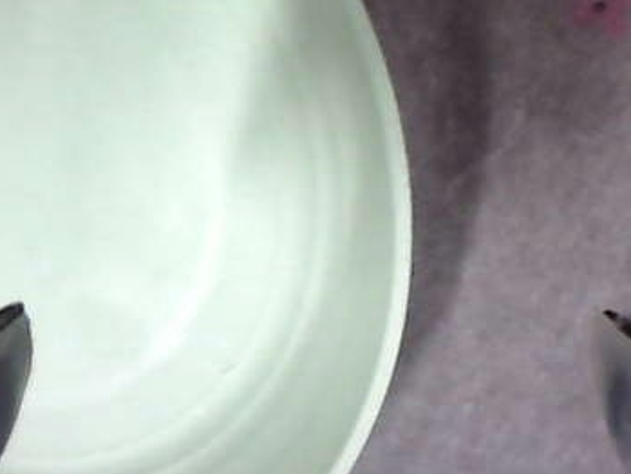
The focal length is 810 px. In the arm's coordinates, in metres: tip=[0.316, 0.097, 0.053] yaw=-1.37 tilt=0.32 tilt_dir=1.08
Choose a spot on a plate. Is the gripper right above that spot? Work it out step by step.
Plate: at (62, 69)
Going straight down, the gripper lands at: (377, 256)
Offset right in the image ≈ -0.074 m
Offset up in the image ≈ 0.038 m
Image right, in the arm's axes = (cos(yaw), sin(yaw)) = (cos(-1.37), sin(-1.37)) = (0.199, -0.980)
Image up, in the arm's axes = (-sin(yaw), cos(yaw)) = (0.980, 0.199)
Move = offset right × image right + offset up × image up = -0.074 × (0.199, -0.980) + 0.038 × (0.980, 0.199) = (0.023, 0.080) m
New position = tip + move = (0.316, 0.097) + (0.023, 0.080) = (0.339, 0.177) m
Length of the move = √(0.023² + 0.080²) = 0.083 m
Lined up (within 0.02 m)? 0.083 ≥ 0.02, so no
